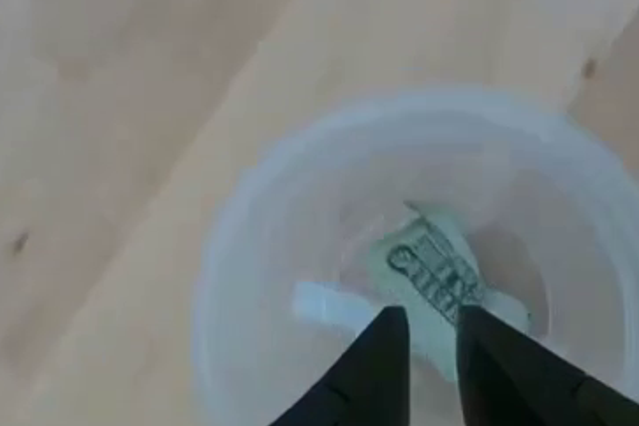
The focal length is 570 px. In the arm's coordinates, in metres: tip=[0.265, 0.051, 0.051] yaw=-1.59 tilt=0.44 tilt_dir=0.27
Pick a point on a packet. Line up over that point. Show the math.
Packet: pixel (433, 268)
Going straight down, the gripper lands at: (436, 304)
Gap right in the picture ~ 0.000 m
Gap up in the picture ~ 0.010 m
Picture right, in the arm's axes = (cos(yaw), sin(yaw)) = (cos(-1.59), sin(-1.59)) = (-0.019, -1.000)
Picture up, in the arm's axes = (-sin(yaw), cos(yaw)) = (1.000, -0.019)
Move = gap right * picture right + gap up * picture up = 0.000 * (-0.019, -1.000) + 0.010 * (1.000, -0.019) = (0.010, 0.000) m
Target = tip + move = (0.265, 0.051) + (0.010, 0.000) = (0.275, 0.051) m
Distance to move = sqrt(0.010**2 + 0.000**2) = 0.010 m
Lined up before moving (within 0.02 m)? 0.010 < 0.02, so yes
